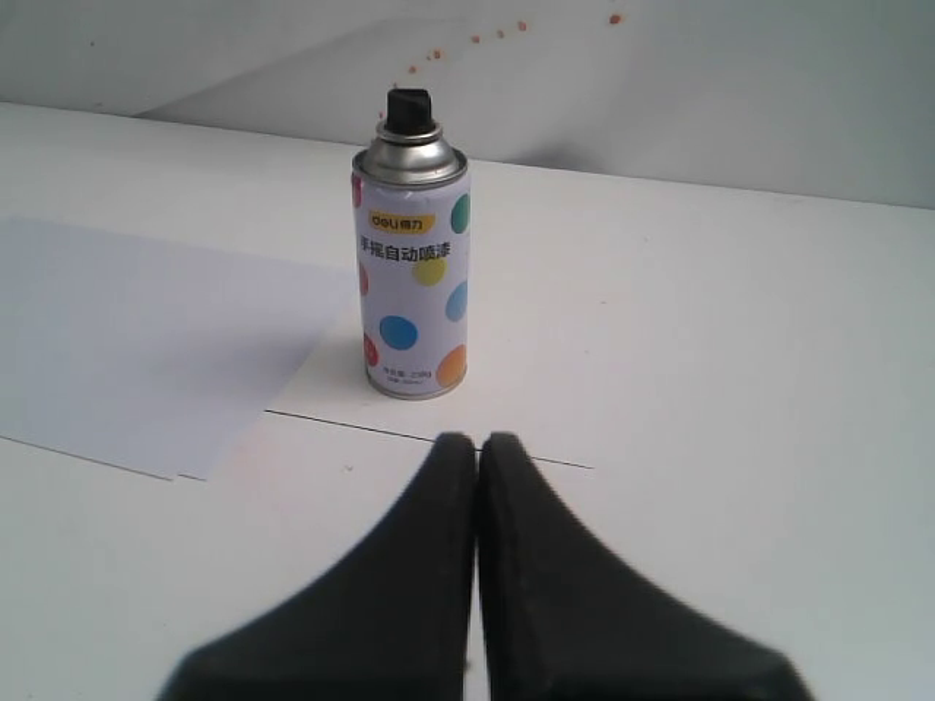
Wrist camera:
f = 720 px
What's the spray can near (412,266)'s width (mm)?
Close to 58 mm.
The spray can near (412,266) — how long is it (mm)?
It measures roughly 168 mm.
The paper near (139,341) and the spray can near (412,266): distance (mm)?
Estimated: 200 mm.
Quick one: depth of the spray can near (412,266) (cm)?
Roughly 36 cm.
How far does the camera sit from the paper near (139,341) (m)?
Its depth is about 0.45 m.
